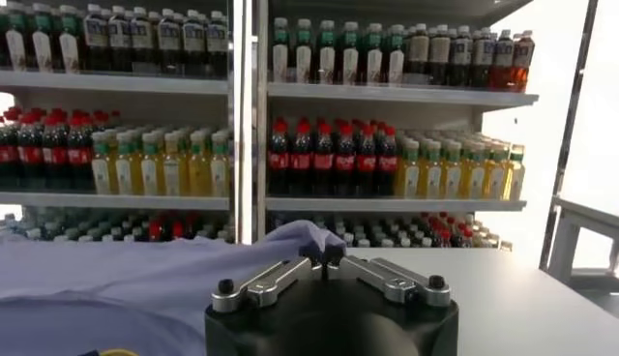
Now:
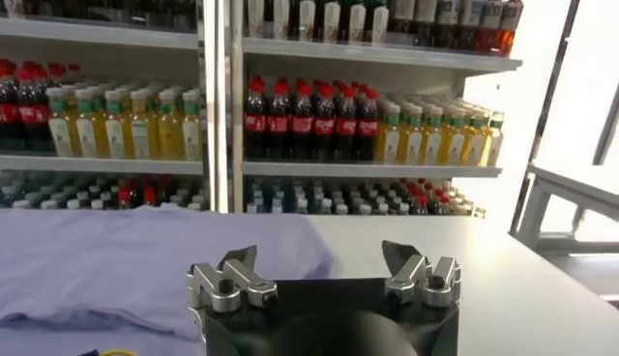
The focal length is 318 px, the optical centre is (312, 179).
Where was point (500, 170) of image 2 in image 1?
[524, 203]
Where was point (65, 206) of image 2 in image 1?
[100, 240]
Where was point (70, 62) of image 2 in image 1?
[112, 109]
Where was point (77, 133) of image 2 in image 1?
[116, 172]
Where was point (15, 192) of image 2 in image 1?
[57, 227]
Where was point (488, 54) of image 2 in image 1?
[503, 90]
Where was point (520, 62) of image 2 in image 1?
[536, 97]
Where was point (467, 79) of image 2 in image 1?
[484, 114]
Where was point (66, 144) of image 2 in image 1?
[105, 183]
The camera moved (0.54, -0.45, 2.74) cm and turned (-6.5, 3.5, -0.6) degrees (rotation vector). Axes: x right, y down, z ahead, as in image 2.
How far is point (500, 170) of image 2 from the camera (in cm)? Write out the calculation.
In image 1: (524, 203)
Lens distortion: small
With the camera's turn undone = (524, 203) rotated by (6.5, -3.5, 0.6) degrees = (496, 169)
Shift in x = 496 − 500 = -4 px, too small to triangulate
Depth ≈ 106.8 cm
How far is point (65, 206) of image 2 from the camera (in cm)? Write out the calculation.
In image 1: (100, 240)
Lens distortion: small
With the camera's turn undone = (100, 240) rotated by (6.5, -3.5, 0.6) degrees = (74, 203)
Shift in x = 74 − 65 = 9 px, too small to triangulate
Depth ≈ 98.9 cm
